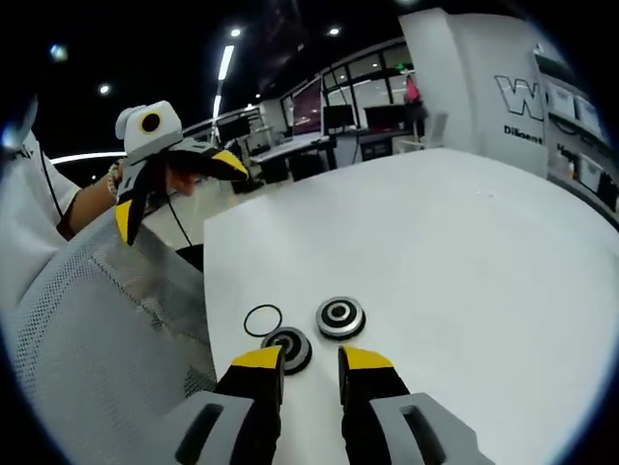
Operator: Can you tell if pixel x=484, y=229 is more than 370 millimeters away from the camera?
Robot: nope
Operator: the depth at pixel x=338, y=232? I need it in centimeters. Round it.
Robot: approximately 31 centimeters
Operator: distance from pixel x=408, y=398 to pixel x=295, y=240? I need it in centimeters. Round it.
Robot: approximately 28 centimeters
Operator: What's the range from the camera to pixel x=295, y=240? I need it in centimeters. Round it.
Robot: approximately 32 centimeters
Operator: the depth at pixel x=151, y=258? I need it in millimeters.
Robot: approximately 225 millimeters
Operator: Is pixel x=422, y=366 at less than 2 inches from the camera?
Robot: nope
